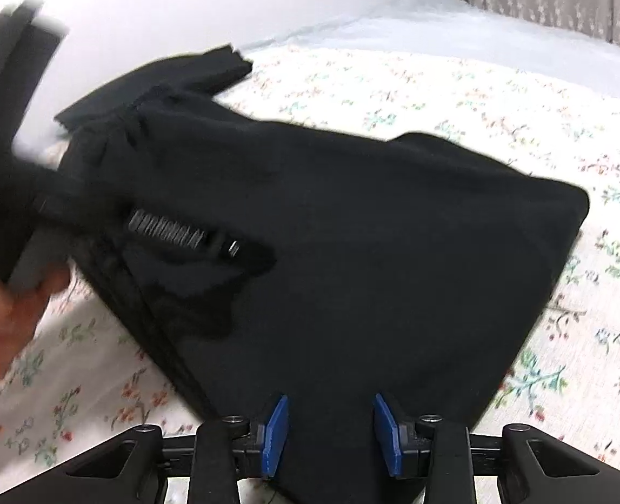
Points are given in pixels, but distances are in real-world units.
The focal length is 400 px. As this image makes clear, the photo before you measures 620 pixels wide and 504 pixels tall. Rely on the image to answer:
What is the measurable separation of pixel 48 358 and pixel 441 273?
0.843ft

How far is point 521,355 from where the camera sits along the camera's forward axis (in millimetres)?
160

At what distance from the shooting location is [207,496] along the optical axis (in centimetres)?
5.9

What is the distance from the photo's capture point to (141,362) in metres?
0.211

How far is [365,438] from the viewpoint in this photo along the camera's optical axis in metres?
0.134

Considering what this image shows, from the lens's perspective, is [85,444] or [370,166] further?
[370,166]

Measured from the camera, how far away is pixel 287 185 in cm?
26.2

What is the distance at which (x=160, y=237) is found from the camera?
178mm

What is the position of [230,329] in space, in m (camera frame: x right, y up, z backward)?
(-0.037, -0.036, -0.182)

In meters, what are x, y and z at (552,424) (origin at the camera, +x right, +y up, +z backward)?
(0.104, -0.072, -0.137)

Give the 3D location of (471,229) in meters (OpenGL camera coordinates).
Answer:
(0.091, 0.015, -0.216)

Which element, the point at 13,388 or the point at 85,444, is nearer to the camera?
the point at 85,444

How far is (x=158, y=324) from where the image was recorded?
0.208 m

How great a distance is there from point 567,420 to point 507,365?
1.53 inches

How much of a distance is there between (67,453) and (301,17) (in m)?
1.962

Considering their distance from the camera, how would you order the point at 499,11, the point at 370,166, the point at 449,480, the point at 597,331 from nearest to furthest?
the point at 449,480, the point at 597,331, the point at 370,166, the point at 499,11

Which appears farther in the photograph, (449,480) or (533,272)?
(533,272)

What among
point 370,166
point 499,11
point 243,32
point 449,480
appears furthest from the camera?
point 499,11

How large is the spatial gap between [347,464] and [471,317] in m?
0.083

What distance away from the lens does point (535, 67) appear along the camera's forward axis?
554 mm

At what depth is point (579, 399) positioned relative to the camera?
14.3cm

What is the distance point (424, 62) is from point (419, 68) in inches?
1.55

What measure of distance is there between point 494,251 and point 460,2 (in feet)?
4.810
